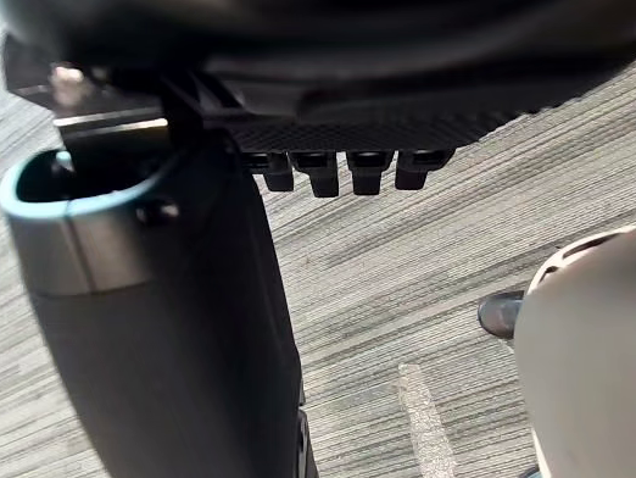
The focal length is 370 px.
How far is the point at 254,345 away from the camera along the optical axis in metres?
0.058

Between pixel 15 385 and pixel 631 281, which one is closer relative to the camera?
pixel 631 281

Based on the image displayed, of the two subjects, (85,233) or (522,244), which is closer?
(85,233)

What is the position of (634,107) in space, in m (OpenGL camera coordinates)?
(0.465, 0.193, -0.527)

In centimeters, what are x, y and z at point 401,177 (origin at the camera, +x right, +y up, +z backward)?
(4.1, 3.0, -18.1)

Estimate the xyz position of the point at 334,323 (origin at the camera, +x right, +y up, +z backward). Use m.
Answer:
(0.030, -0.151, -0.652)

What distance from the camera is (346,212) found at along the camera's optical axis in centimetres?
66.4

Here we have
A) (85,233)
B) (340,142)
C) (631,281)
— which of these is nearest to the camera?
(85,233)

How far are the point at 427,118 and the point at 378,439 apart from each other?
0.658 meters

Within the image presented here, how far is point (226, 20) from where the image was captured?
0.142ft

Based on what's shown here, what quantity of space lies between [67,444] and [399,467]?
2.419ft

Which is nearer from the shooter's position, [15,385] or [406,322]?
[406,322]

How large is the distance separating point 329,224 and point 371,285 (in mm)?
134

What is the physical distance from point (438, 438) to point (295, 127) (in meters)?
0.643

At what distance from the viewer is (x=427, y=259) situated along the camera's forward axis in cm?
60.7

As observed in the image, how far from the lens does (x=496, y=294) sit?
0.560 metres

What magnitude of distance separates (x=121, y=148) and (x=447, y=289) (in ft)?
1.965

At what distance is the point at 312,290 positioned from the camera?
67.2 centimetres

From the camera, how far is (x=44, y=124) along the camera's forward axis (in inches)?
39.18

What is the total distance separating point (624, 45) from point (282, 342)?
6.9 cm

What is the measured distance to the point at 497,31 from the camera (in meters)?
0.045

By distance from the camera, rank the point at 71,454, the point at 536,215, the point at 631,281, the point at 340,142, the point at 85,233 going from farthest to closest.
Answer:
the point at 71,454 → the point at 536,215 → the point at 631,281 → the point at 340,142 → the point at 85,233

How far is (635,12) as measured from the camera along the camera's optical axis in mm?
46
